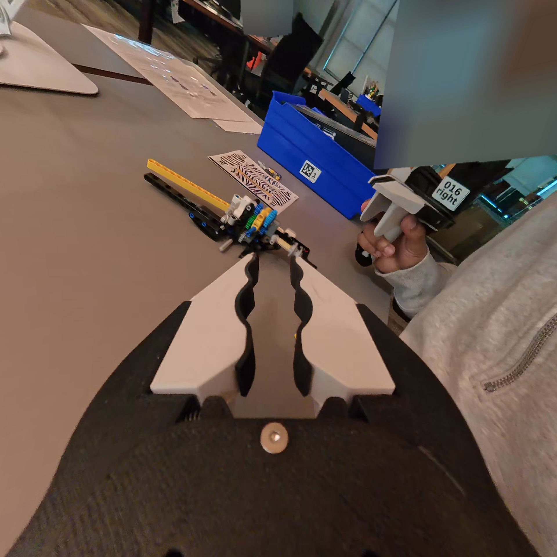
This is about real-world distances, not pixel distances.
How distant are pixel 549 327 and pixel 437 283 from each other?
15.5 centimetres

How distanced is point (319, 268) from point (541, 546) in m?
0.287

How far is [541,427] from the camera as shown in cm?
17.0

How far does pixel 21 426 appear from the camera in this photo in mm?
117

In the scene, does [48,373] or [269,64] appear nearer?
[48,373]

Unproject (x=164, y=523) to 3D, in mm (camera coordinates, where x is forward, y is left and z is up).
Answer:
(39, 19, -41)

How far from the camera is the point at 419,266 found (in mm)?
333

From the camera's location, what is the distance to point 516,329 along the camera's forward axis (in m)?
0.219

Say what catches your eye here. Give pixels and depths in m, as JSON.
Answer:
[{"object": "blue bin", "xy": [307, 156], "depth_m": 0.484}, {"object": "grey table", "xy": [90, 241], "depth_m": 0.193}, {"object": "striped sticker sheet", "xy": [256, 180], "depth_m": 0.414}, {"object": "partly built lego model", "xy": [250, 220], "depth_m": 0.257}, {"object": "long yellow beam", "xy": [186, 183], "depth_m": 0.265}]

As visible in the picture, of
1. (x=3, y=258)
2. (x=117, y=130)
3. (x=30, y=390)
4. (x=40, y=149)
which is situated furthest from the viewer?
(x=117, y=130)

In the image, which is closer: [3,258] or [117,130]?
[3,258]

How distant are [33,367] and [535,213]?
47.7cm

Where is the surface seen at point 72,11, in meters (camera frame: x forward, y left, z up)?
(2.179, 1.922, 2.490)

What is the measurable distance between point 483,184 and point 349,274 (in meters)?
0.197

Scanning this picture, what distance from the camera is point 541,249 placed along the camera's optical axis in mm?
244

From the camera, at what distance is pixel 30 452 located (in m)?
0.114

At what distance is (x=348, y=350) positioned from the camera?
2.94 inches

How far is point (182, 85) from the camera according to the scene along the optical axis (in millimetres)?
511
